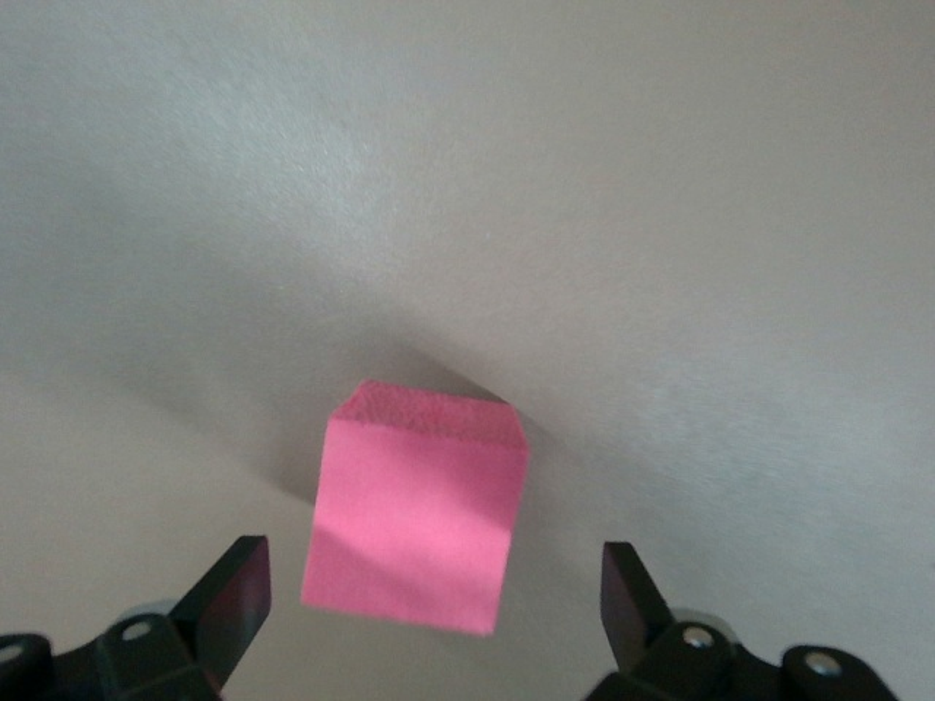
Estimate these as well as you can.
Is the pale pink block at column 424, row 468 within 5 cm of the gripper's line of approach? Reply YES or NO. YES
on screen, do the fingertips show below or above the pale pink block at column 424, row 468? below
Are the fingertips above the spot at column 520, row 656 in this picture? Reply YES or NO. YES
